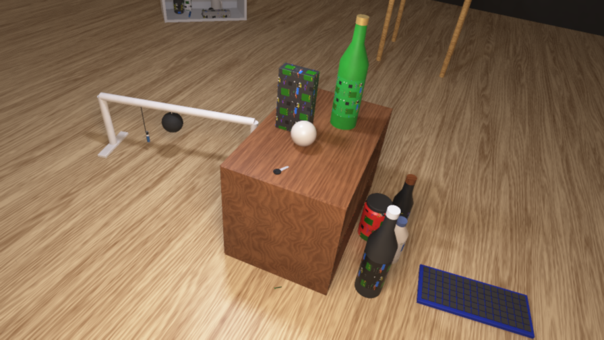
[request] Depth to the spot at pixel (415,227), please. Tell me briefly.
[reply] It's roughly 1.276 meters from the lens.
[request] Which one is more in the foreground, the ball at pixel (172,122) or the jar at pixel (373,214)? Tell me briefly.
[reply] It looks like the jar is nearer.
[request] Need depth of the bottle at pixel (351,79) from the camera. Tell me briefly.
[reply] About 0.996 meters.
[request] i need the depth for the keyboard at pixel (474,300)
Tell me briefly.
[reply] About 1.059 meters.
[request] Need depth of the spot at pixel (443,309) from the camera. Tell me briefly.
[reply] 1.037 meters or so.
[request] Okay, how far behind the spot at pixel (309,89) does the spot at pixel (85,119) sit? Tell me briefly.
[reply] Roughly 0.614 meters farther from the camera.
